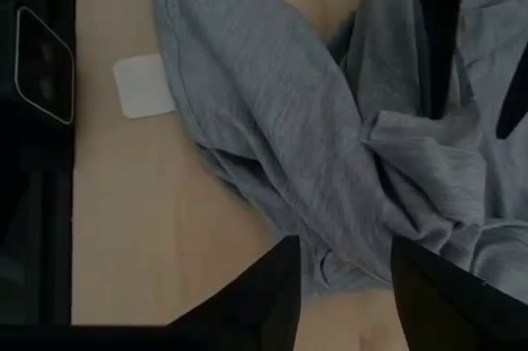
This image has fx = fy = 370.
### If the robot turned its wrist camera as little as possible so that the white tag located at (145, 94) ended up dead centre, would it turn right or left?
left

### Swiping the white tag located at (145, 94) toward the gripper: right or left, from the camera's view?
right

